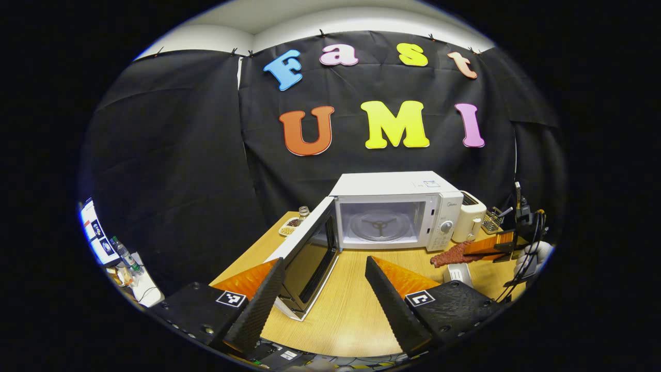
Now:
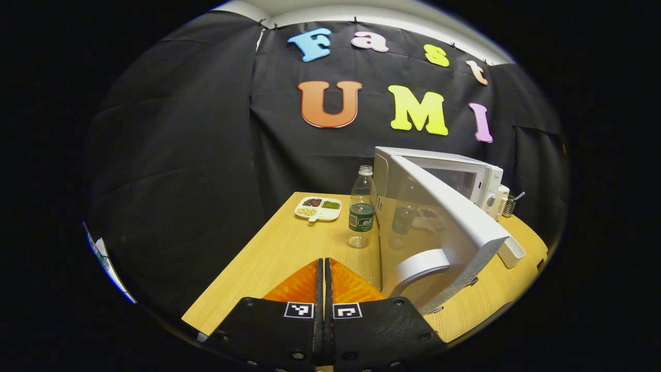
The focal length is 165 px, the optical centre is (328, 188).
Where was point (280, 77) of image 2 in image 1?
[263, 111]
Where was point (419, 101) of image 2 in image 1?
[395, 114]
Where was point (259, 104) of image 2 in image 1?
[251, 139]
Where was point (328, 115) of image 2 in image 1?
[307, 144]
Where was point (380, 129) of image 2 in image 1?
[356, 150]
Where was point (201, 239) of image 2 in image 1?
[219, 249]
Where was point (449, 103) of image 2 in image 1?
[430, 109]
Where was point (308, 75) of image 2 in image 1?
[286, 105]
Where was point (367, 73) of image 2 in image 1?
[339, 93]
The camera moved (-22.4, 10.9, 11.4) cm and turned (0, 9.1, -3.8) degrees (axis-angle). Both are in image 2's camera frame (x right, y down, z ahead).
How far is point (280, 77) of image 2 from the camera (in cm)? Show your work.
Match in image 1: (263, 111)
Lens distortion: too large to triangulate
Depth ~ 63.3 cm
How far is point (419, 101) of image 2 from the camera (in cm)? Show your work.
Match in image 1: (395, 114)
Lens distortion: too large to triangulate
Depth ~ 66.2 cm
